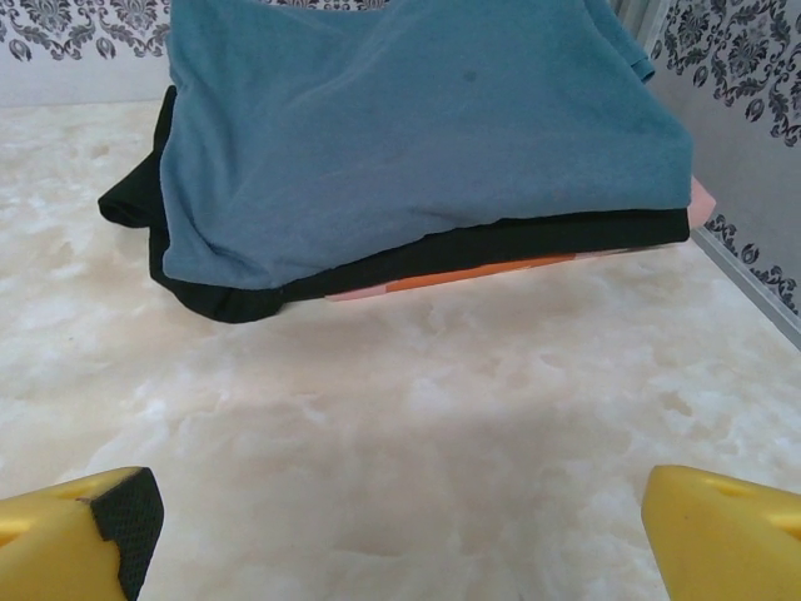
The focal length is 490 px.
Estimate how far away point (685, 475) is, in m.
0.083
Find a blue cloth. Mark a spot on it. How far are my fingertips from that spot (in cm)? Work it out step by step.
Where the fingertips would meet: pixel (404, 491), depth ≈ 9.3 cm
Blue cloth: pixel (338, 137), depth ≈ 24.6 cm
Forward = object depth - fingertip depth = 24.6 - 9.3 = 15.3 cm
Right of the fingertips ≈ -3.2 cm
Down from the fingertips ≈ -12.0 cm
Distance = √(forward² + right² + down²) = √(15.3² + (-3.2)² + (-12.0)²) = 19.7 cm
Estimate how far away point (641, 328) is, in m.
0.245
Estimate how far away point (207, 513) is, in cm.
17.4
